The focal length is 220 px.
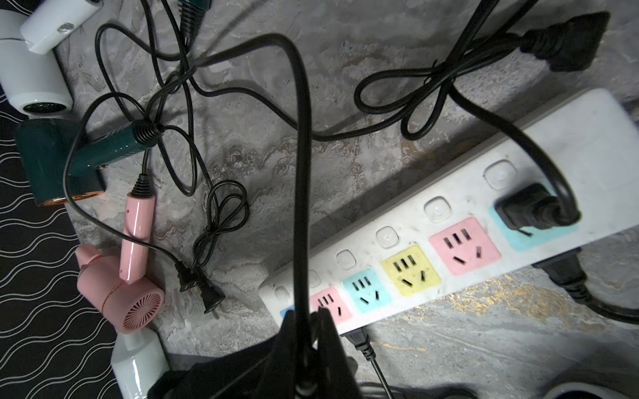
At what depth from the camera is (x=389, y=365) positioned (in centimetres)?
23.7

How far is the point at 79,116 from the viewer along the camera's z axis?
365 mm

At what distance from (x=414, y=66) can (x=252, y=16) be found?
0.163 metres

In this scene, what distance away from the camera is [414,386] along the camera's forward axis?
0.231 m

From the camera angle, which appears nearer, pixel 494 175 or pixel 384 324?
pixel 494 175

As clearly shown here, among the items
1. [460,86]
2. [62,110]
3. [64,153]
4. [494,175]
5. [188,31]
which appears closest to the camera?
[494,175]

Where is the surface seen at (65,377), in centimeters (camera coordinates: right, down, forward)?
(-47.8, 33.5, 43.8)

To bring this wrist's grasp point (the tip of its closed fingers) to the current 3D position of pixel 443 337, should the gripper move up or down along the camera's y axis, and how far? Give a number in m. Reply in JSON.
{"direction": "down", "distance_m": 0.074}

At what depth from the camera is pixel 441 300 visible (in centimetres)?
20.5

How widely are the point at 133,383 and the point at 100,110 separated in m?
0.401

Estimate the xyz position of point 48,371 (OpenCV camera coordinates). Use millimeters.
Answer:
(-493, 311, 421)

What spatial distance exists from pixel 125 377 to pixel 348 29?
0.536 m

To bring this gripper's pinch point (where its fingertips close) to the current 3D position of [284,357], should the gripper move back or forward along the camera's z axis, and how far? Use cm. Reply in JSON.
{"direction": "back", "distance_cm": 2.8}

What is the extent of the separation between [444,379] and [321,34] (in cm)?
32.6

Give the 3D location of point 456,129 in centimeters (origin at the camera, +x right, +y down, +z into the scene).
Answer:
(11.6, -4.9, 17.6)

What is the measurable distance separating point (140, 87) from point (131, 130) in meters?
0.072

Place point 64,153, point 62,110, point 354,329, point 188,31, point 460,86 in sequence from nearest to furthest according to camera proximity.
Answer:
1. point 460,86
2. point 354,329
3. point 188,31
4. point 64,153
5. point 62,110

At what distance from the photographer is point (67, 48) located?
13.48 inches

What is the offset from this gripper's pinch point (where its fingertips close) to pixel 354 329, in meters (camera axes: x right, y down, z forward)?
(0.043, 0.070, 0.120)

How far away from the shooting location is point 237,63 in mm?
239

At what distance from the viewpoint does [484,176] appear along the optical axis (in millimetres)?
150

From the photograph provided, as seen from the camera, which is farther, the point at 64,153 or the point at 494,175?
the point at 64,153

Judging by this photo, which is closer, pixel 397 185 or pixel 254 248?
pixel 397 185

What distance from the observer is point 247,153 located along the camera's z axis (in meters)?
0.255

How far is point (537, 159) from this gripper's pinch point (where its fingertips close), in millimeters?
125

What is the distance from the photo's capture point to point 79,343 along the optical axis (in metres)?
0.464

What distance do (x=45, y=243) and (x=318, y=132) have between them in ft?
2.023
